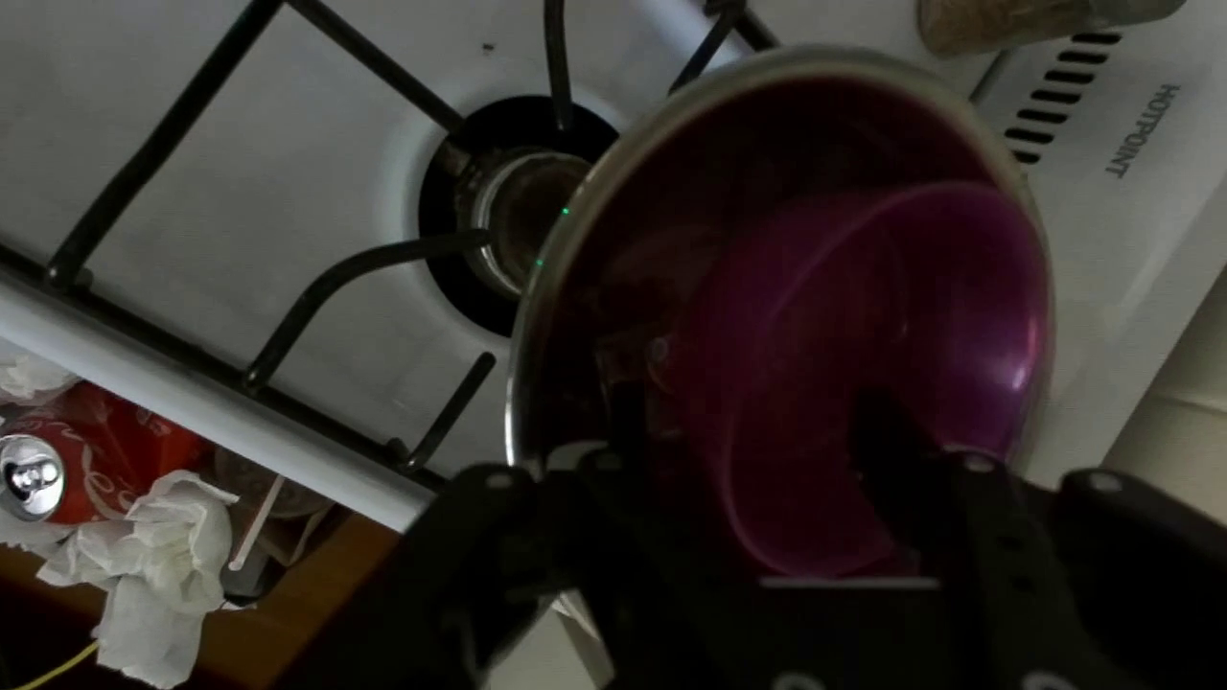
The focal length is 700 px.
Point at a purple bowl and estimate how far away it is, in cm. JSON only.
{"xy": [844, 326], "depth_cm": 22.3}
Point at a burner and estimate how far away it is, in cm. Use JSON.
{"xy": [528, 217], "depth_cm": 27.6}
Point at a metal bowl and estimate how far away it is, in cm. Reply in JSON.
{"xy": [834, 60], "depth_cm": 17.0}
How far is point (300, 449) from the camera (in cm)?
25.3
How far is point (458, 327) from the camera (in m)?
0.290
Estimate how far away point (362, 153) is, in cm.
26.4
